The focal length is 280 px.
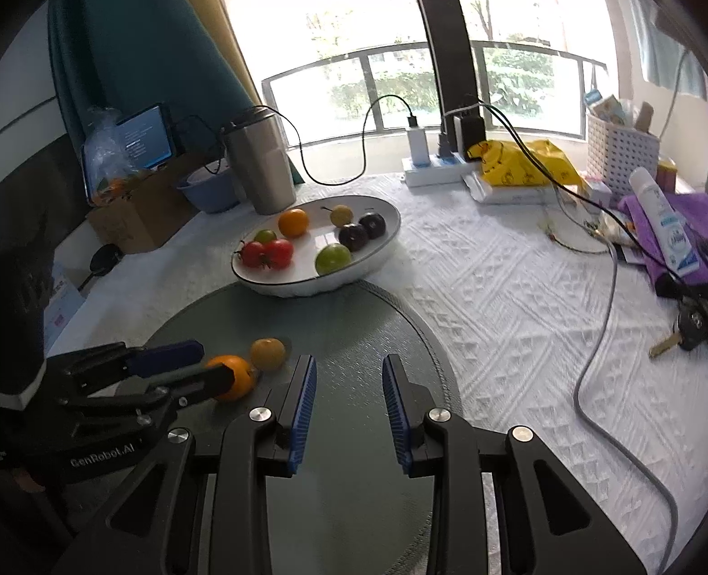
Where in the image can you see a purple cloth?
[691, 210]

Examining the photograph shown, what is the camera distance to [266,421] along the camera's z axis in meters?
0.074

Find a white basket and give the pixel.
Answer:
[622, 147]

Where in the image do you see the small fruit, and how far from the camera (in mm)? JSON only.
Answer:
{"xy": [268, 354], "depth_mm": 180}

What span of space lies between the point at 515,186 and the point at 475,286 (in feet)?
0.557

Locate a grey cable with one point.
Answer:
(593,356)

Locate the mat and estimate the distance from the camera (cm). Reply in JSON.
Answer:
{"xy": [353, 319], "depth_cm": 21.4}

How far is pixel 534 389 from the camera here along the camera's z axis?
0.442 feet

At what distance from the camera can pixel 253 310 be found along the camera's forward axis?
0.815 ft

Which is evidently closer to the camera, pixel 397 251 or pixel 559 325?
pixel 559 325

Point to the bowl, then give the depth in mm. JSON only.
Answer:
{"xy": [353, 274], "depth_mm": 218}

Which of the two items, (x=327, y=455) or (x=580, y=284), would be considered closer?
(x=327, y=455)

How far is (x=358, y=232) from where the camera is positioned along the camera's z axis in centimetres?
25.9

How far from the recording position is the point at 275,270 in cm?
27.7

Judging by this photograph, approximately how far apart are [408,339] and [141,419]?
166 millimetres

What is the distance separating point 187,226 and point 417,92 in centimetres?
172.4

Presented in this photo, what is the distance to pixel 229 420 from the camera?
0.164m

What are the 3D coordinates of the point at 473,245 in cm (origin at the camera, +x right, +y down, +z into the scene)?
(11.5, -4.0, 25.0)

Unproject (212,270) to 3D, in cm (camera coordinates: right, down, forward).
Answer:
(-18.1, -2.2, 32.7)

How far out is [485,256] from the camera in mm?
235

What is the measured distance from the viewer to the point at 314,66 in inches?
56.94

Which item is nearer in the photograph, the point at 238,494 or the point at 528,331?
the point at 238,494

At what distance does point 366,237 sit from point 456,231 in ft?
0.318
